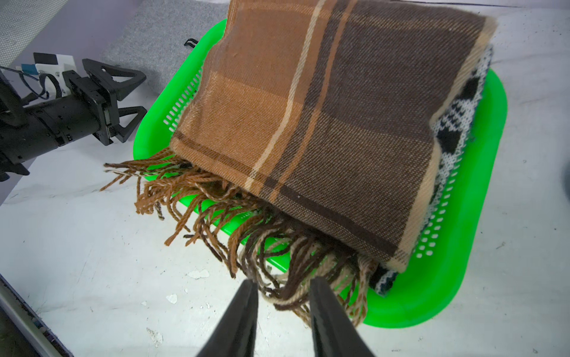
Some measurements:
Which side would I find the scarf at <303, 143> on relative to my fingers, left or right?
Right
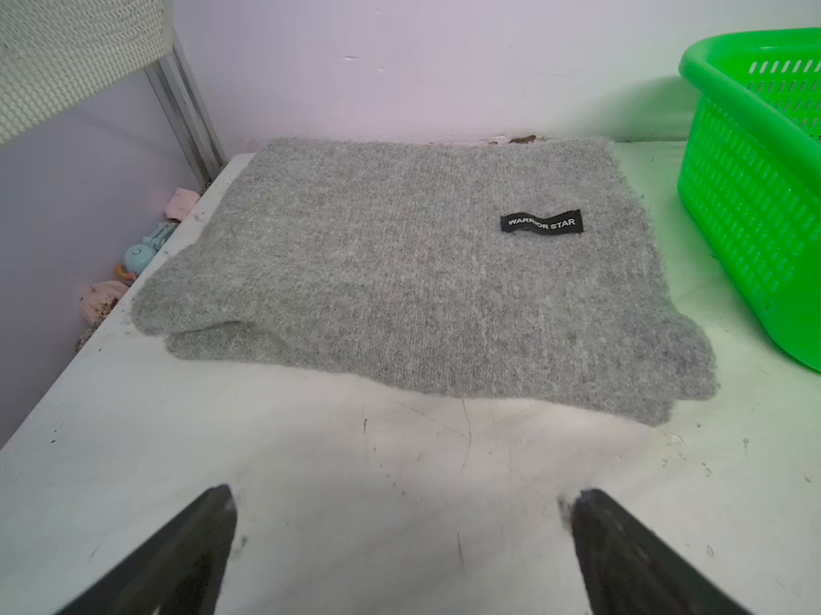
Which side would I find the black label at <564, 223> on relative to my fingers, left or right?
Right
